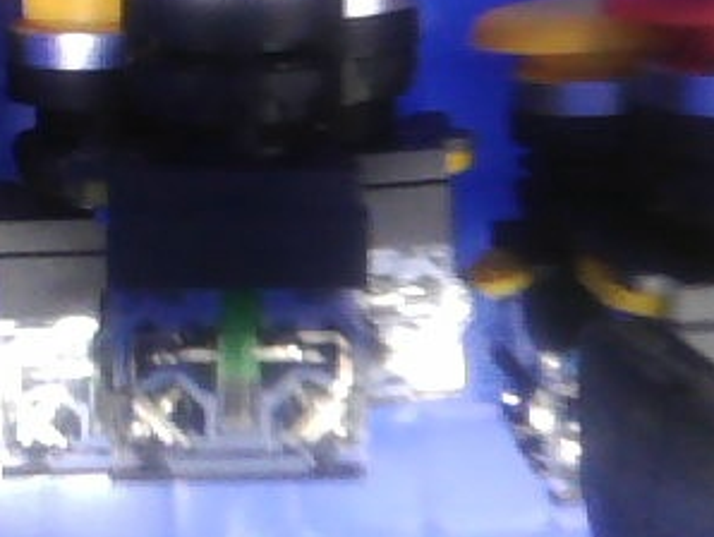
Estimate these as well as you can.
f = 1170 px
So how far away from us is the spot at 382,173 in this picture?
(1) 361 mm
(2) 173 mm
(2)

Not the pixel distance, the real one: how far is the spot at 628,157 from the spot at 382,173?
(1) 35 mm
(2) 20 mm
(1)

Could you estimate how far the spot at 142,245 is from the camera?
(1) 257 mm
(2) 143 mm
(3) 837 mm
(4) 464 mm
(2)

Find the depth of the spot at 628,157.
(1) 166 mm
(2) 481 mm
(3) 97 mm
(4) 282 mm
(1)

